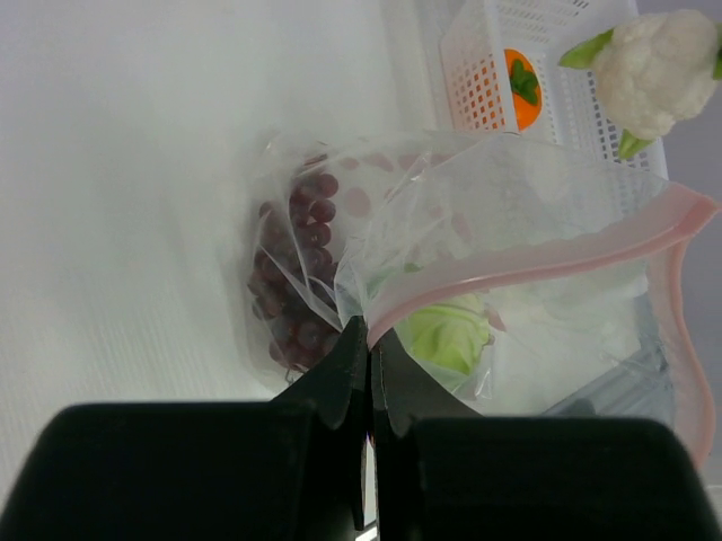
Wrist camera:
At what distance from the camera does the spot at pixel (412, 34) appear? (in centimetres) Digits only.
46.3
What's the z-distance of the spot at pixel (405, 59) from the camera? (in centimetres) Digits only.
45.6
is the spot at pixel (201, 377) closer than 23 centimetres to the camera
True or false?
False
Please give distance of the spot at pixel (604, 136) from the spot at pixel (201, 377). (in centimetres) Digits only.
53.6
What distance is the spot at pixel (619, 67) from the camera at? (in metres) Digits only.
0.425
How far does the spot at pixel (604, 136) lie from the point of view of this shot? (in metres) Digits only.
0.548
